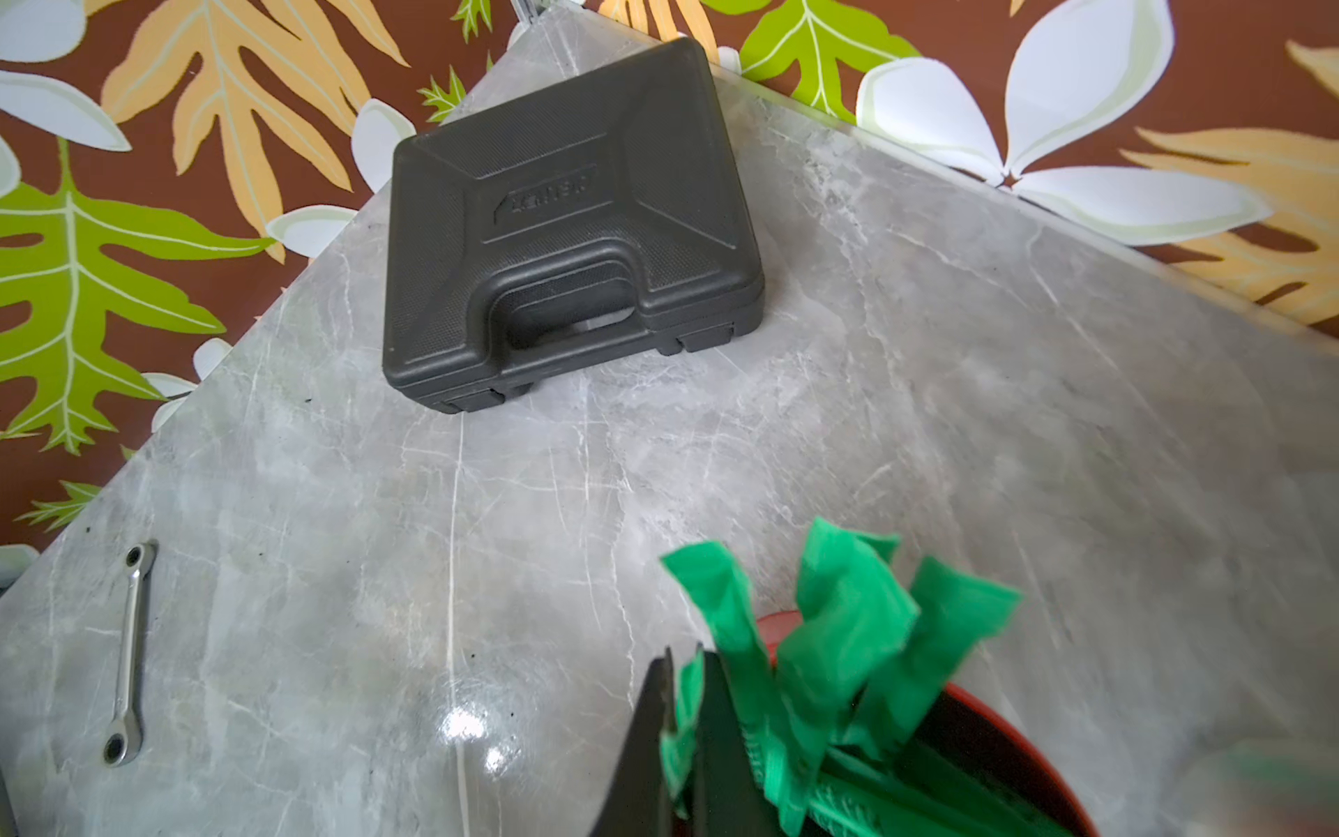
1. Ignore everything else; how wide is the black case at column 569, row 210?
22.4 cm
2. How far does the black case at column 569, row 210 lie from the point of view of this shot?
28.1 cm
